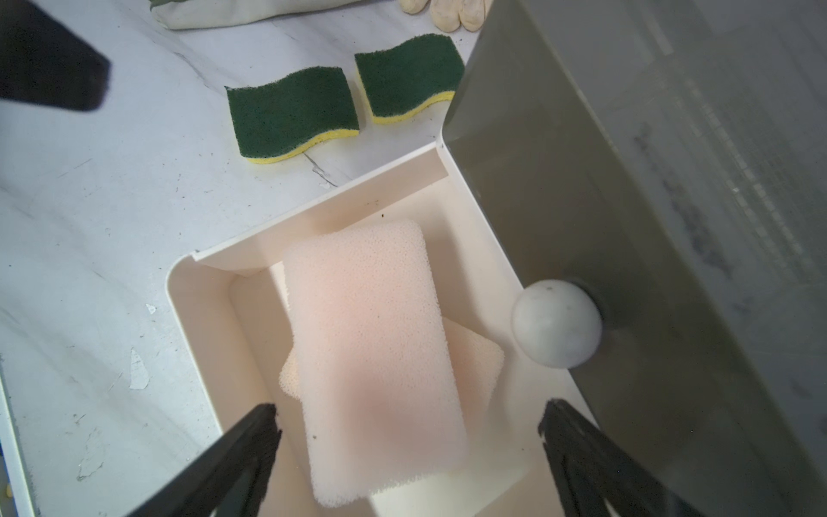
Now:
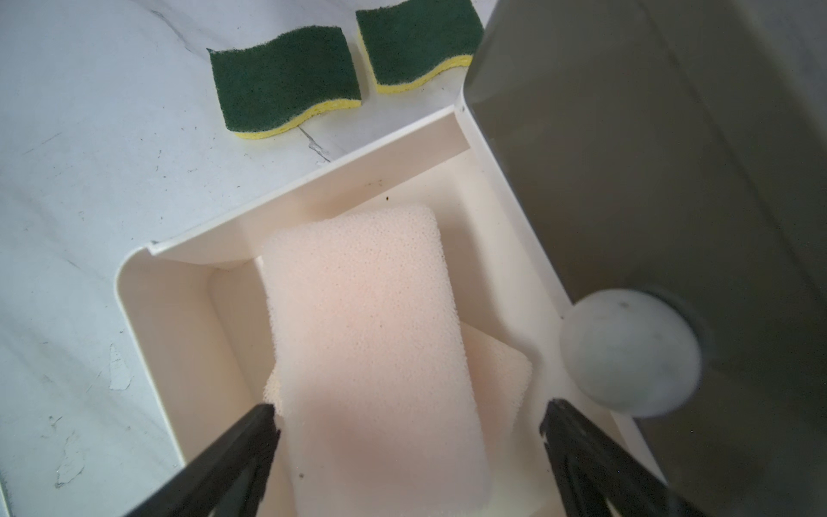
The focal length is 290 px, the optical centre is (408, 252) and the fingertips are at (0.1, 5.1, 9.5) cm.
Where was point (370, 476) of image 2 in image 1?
[370, 437]
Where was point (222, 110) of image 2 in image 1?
[236, 139]
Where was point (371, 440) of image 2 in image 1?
[371, 408]
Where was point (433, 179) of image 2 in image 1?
[421, 200]
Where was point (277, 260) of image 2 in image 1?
[295, 265]
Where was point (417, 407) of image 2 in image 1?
[407, 382]
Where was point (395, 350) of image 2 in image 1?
[389, 336]
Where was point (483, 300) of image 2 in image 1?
[464, 300]
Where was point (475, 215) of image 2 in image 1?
[457, 229]
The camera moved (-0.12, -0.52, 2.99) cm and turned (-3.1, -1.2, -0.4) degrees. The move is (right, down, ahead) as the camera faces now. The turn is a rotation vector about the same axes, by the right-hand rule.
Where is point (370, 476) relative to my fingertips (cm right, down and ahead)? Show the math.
Match in image 1: (370, 437)
Lens distortion: small
Corrected for the turn = (370, 437) rotated by (3.1, 1.2, 0.4) degrees = (376, 415)
Shift in y = 415 − 476 = -61 px
Pixels from centre = 415 − 252 = 163 px
Depth = (focal length × move down − pixels from centre × move ahead) / shift = (290 × (-0.52) − 163 × 2.99) / (-61) = (-150.8 − 487.37) / (-61) = -638.17 / (-61) = 10.5 cm
Right of the camera ≈ -1.4 cm
Down from the camera ≈ 7.6 cm
From the fingertips = (right, down, depth) − fingertips = (-1.4, 7.6, 10.5) − (0.1, 5.1, 9.5) = (-1.5, 2.5, 1.0) cm
Is that point where the fingertips would close? no
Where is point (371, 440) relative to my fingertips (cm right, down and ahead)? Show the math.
Match in image 1: (371, 408)
Lens distortion: small
Corrected for the turn = (371, 408) rotated by (3.1, 1.2, 0.4) degrees = (377, 388)
Shift in y = 388 − 440 = -52 px
Pixels from centre = 388 − 252 = 136 px
Depth = (focal length × move down − pixels from centre × move ahead) / shift = (290 × (-0.52) − 136 × 2.99) / (-52) = (-150.8 − 406.64) / (-52) = -557.44 / (-52) = 10.7 cm
Right of the camera ≈ -1.4 cm
Down from the camera ≈ 6.5 cm
From the fingertips = (right, down, depth) − fingertips = (-1.4, 6.5, 10.7) − (0.1, 5.1, 9.5) = (-1.5, 1.4, 1.2) cm
Is that point where the fingertips would close? maybe
